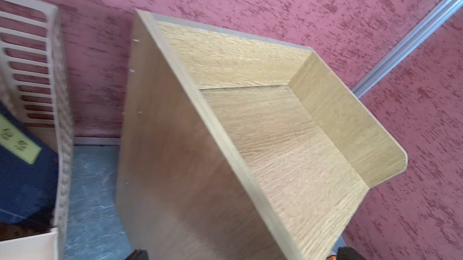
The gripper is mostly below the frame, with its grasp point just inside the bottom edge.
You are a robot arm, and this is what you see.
Centering the tool tip on the dark blue booklet at (9, 161) calls for a sideways translation of 13.9 inches left.
The distance between the lens and the dark blue booklet at (9, 161) is 11.7 inches.
